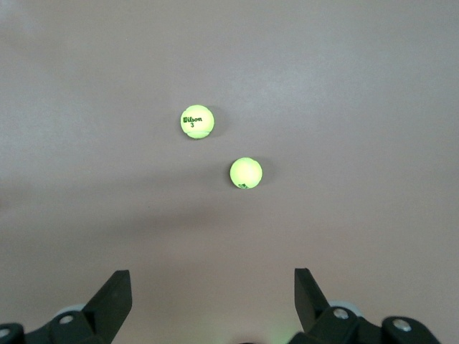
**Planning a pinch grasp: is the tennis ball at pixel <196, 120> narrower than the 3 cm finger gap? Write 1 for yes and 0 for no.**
0

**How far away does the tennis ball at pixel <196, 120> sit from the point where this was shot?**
Somewhere near 54.7 cm.

